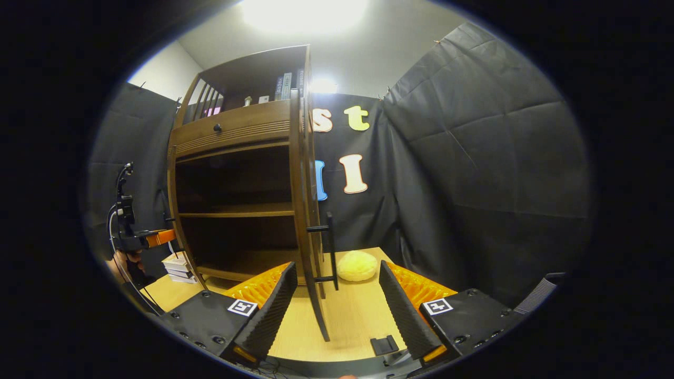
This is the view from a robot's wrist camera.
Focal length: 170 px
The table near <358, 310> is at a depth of 42.8 centimetres.
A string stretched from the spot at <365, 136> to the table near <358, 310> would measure 132.4 centimetres.
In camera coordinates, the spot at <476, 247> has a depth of 47.8 centimetres.
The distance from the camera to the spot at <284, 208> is 46.6 centimetres.
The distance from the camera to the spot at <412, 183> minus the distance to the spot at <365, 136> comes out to -31.7 centimetres.
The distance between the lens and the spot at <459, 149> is 54.7 centimetres.
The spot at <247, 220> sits 79.9 centimetres from the camera.
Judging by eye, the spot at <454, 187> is 61.6 centimetres from the camera.
